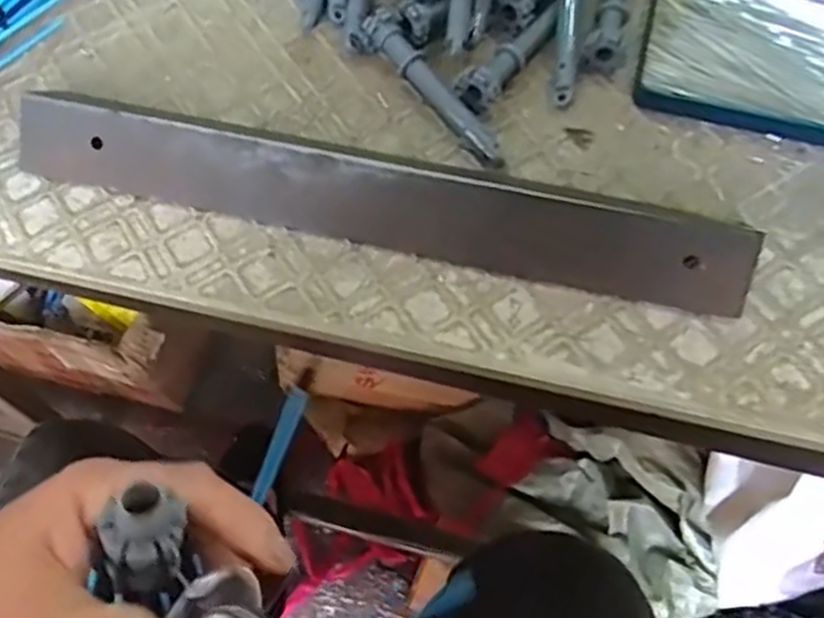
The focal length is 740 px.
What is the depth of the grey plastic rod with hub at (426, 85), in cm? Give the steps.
Edge pixels: (372, 13), (493, 169)
Real size ~ 9.2 cm
Size in the image = sqrt((493 - 372)**2 + (169 - 13)**2) = 197 px
Depth = focal length * real size / size in the image = 740 * 9.2 / 197 = 34.6 cm
